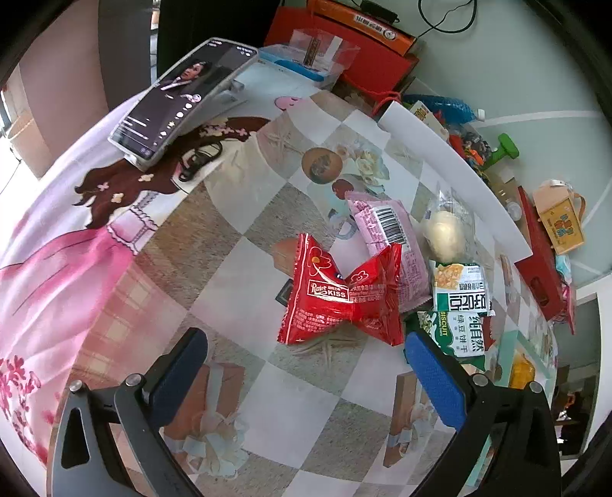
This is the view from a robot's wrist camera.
When the pale round bun near [444, 233] and the long white box wall near [451, 161] are compared by camera distance, the farther is the long white box wall.
The distance between the lens and the red Kiss packet near [337, 302] is 0.127 metres.
The pink packet near [386, 233] appears at a camera distance of 0.172 metres.
As the crow flies, the phone near [180, 99] to the pink packet near [386, 233] is 0.218 metres.
